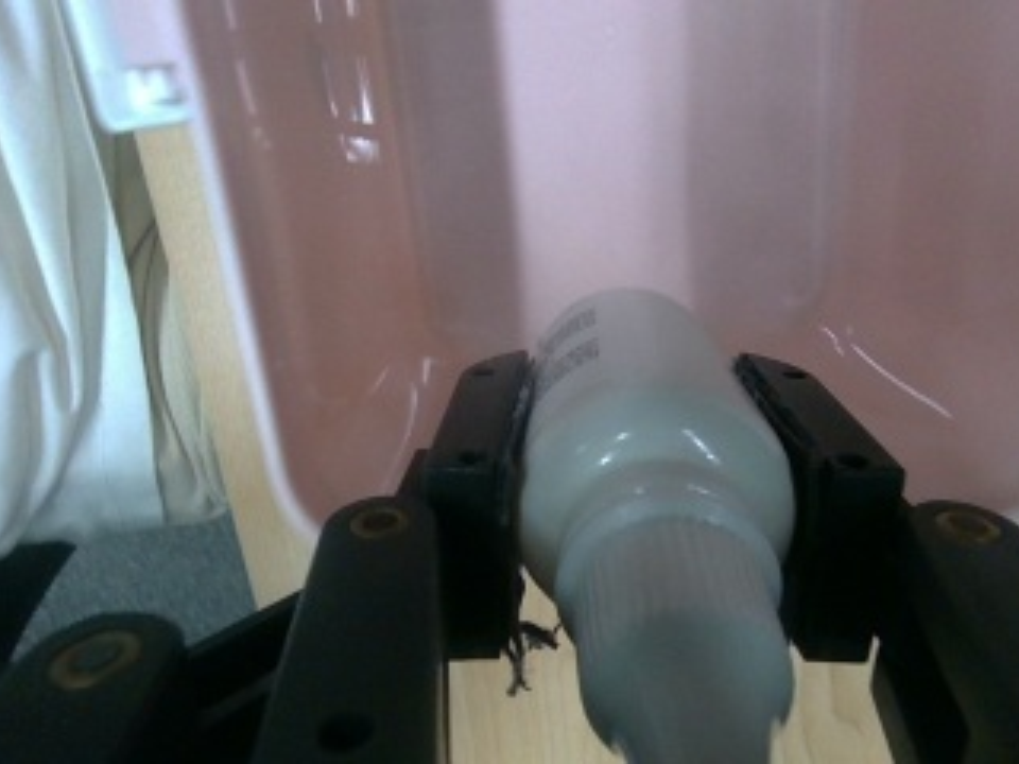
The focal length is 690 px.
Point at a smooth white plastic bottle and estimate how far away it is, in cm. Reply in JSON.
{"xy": [660, 485], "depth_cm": 7.0}
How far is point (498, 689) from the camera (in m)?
0.302
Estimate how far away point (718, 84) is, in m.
0.222
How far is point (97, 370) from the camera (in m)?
0.262
